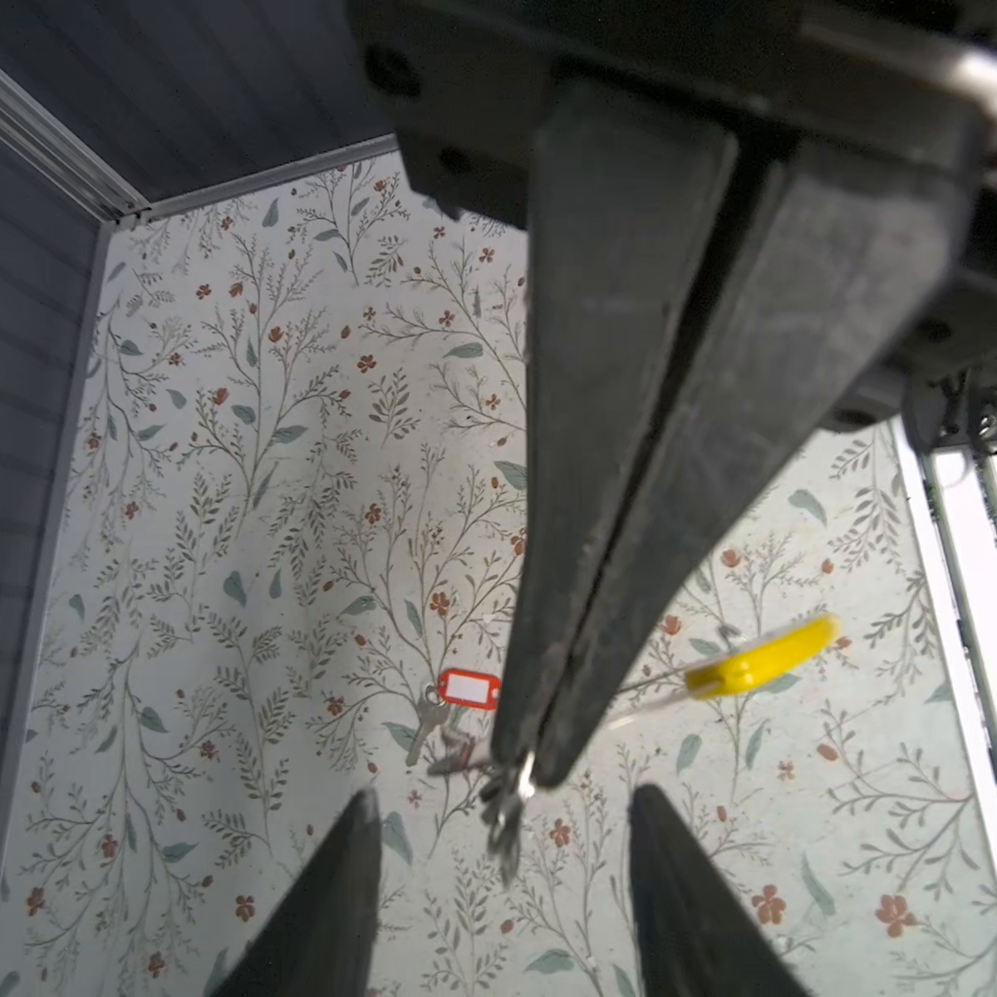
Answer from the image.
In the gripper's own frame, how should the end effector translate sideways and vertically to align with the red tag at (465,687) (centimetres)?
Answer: left by 2.2 / down by 20.0
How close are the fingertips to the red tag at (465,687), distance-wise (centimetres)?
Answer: 31.0
